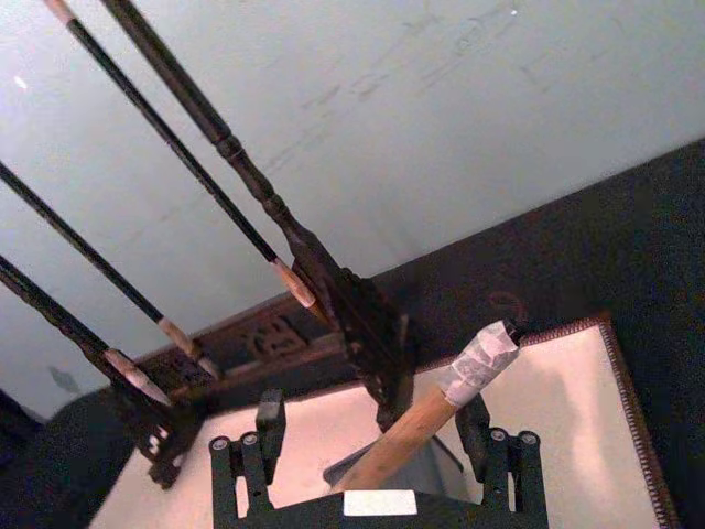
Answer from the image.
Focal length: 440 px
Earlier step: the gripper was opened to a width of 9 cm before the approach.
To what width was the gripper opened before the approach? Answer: The gripper was opened to 9 cm.
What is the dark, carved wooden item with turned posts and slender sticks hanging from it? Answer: A brush stand
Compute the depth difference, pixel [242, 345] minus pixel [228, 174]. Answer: approx. -8.0 centimeters
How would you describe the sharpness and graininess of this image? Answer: The image is somewhat soft and grainy, with visible noise in the dark areas.
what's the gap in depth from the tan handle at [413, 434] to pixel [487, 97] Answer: approx. 17.2 centimeters
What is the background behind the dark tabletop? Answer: A plain, pale wall
